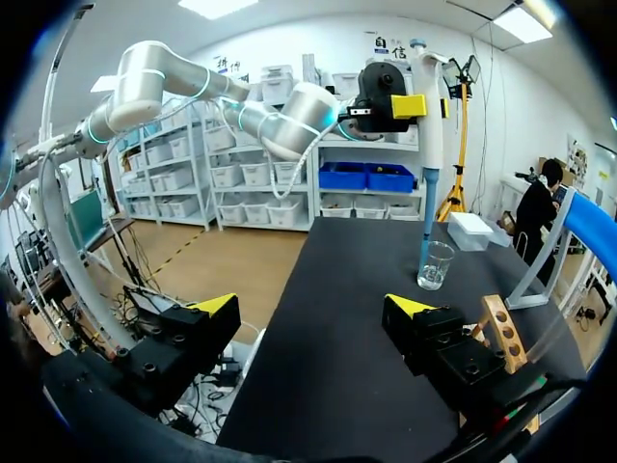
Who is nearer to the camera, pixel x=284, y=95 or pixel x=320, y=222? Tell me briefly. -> Pixel x=320, y=222, by the look of it.
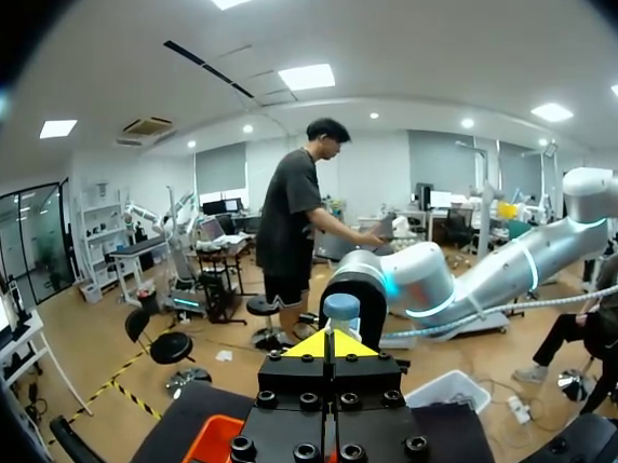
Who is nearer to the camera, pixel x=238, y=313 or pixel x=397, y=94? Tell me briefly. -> Pixel x=238, y=313, by the look of it.
